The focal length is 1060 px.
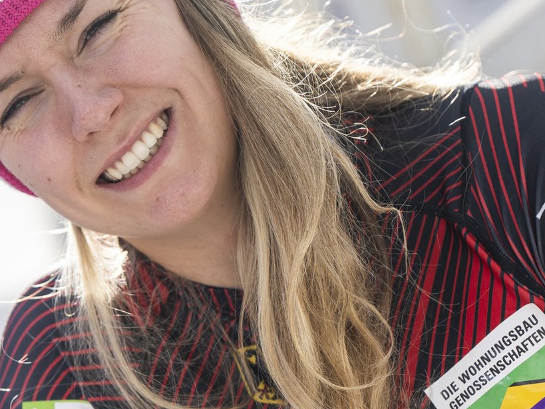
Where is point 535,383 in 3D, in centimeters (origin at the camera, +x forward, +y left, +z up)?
(122, -30, -20)

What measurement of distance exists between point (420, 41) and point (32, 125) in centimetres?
106

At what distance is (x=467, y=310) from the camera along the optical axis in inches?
49.2

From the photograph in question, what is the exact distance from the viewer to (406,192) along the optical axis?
1.31m

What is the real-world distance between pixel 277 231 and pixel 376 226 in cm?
13

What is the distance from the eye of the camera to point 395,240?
1.30 metres

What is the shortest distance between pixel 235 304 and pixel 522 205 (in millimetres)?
397

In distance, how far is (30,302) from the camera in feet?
5.05

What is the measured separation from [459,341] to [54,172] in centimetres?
52

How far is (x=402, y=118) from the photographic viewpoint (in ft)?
4.50

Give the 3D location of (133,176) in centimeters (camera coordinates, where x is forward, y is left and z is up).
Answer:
(127, 17, 3)

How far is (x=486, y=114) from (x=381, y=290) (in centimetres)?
24

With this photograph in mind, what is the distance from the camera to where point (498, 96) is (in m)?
1.27

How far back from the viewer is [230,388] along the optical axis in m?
1.34

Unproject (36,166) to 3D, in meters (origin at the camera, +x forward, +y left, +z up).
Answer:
(1.29, 0.29, 0.05)

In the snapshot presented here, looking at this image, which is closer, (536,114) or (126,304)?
(536,114)

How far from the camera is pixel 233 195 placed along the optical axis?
4.51ft

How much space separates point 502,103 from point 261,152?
285 mm

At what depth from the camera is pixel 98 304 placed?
4.69 ft
